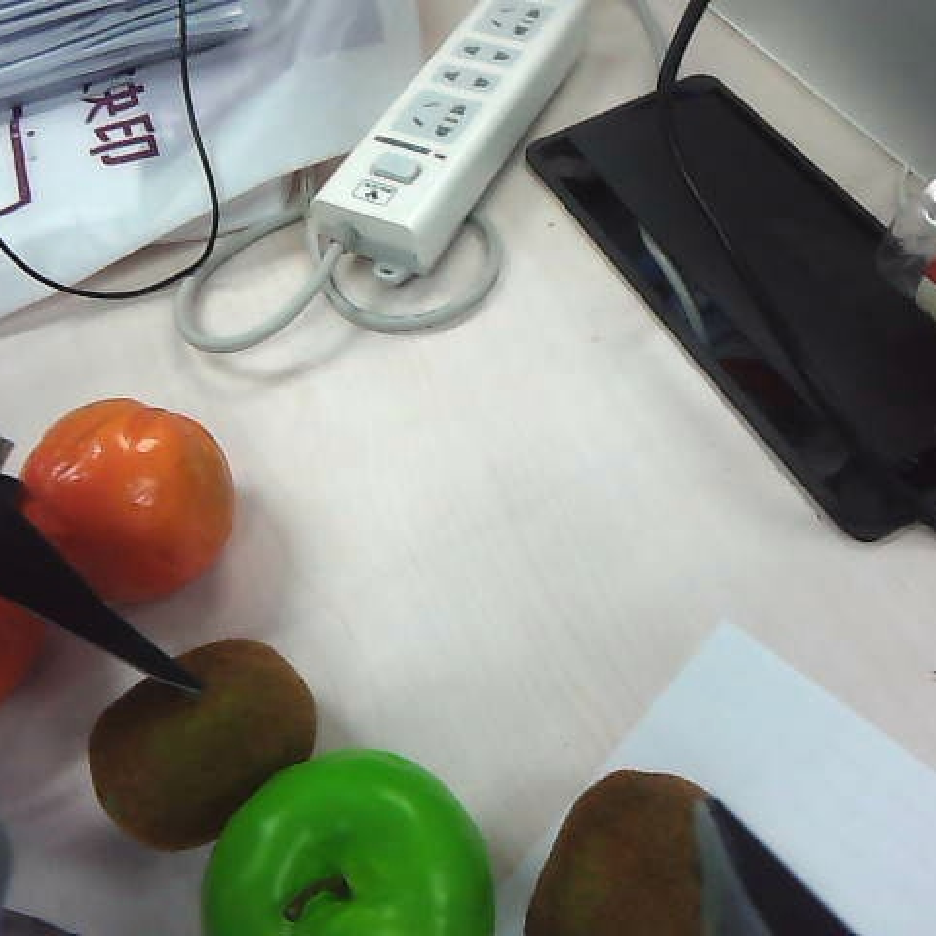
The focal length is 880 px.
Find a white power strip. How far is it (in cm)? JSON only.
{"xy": [408, 186], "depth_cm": 40.5}
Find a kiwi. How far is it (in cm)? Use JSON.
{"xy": [178, 759], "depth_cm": 27.4}
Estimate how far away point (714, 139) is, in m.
0.445
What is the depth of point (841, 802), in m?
0.289
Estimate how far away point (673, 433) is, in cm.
36.9
